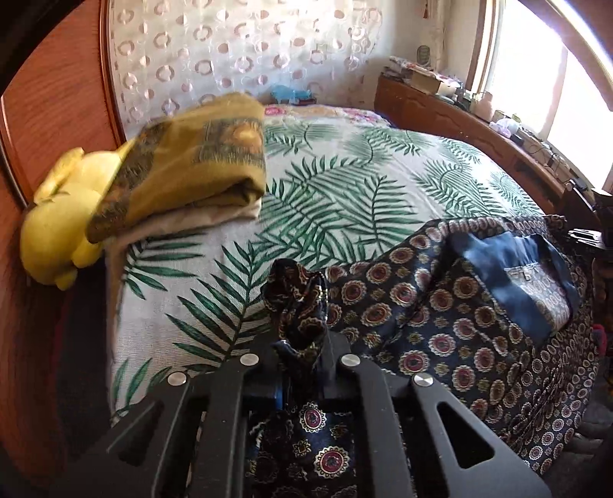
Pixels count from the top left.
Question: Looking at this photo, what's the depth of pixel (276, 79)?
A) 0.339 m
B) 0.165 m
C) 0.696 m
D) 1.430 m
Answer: D

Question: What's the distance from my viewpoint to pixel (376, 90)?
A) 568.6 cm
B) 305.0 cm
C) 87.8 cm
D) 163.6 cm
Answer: D

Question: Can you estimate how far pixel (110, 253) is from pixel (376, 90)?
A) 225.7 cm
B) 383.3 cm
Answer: A

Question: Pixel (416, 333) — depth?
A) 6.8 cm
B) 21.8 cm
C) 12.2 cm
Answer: C

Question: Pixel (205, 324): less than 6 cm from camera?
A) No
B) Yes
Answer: A

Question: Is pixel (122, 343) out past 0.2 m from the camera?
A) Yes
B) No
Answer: B

